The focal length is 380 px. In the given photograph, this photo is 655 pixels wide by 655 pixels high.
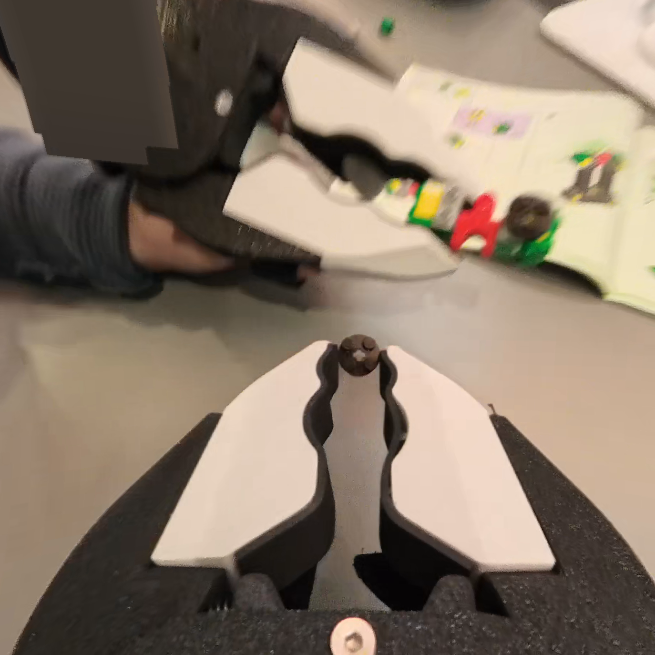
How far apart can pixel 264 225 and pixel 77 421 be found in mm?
141

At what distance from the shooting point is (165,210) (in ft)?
0.507

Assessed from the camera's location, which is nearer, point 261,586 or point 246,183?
point 261,586

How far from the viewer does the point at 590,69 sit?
13.85 inches

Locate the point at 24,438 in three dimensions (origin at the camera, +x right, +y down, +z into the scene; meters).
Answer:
(-0.147, 0.056, 0.195)

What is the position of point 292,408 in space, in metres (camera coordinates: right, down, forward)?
(-0.008, 0.021, 0.095)

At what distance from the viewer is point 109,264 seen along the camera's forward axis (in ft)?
0.685

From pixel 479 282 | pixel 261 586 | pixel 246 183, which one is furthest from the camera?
pixel 479 282

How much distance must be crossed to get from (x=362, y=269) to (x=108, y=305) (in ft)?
0.533

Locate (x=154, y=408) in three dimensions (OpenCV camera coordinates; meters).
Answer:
(-0.088, 0.043, 0.201)

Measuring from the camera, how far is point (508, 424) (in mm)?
87

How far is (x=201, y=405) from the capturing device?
0.200m

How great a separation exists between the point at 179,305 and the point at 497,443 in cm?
20.0

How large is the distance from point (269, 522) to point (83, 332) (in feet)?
0.675

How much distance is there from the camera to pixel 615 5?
1.306 feet

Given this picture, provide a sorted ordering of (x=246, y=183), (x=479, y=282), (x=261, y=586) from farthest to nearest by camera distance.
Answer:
(x=479, y=282), (x=246, y=183), (x=261, y=586)

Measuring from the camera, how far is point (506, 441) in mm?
81

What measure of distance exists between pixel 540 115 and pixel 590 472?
268 mm

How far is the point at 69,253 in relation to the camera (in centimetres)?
21.0

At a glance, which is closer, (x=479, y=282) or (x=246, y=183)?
(x=246, y=183)

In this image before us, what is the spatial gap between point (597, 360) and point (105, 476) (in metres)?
0.263

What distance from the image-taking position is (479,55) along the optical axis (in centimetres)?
36.5
